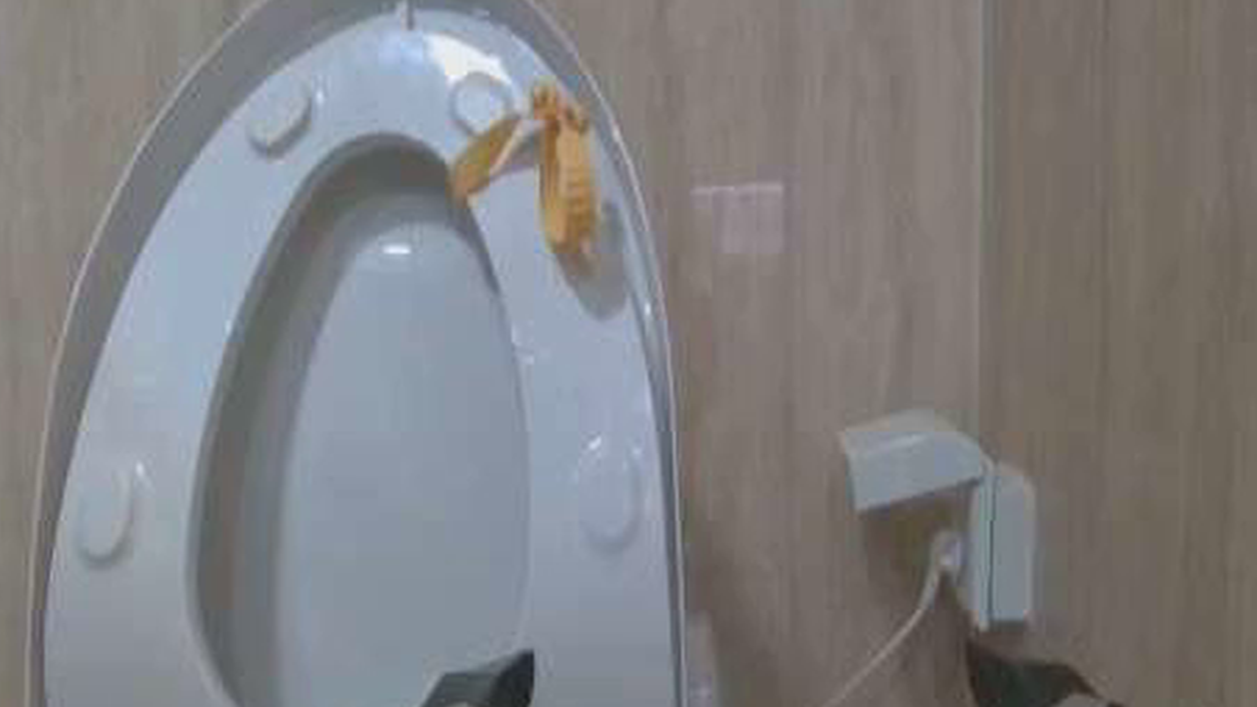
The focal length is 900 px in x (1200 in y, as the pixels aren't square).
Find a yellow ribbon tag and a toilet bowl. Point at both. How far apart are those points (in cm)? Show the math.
Yellow ribbon tag: pixel (565, 176), depth ≈ 52.7 cm
Toilet bowl: pixel (362, 430), depth ≈ 60.0 cm
Offset across the image ≈ 18.7 cm
Depth offset = 60.0 - 52.7 = 7.3 cm
Straight-line distance = √(offset across the image² + depth offset²) = √(18.7² + 7.3²) = 20.1 cm
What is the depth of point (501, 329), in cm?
60.6
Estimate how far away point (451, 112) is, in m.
0.58
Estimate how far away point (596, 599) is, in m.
0.52
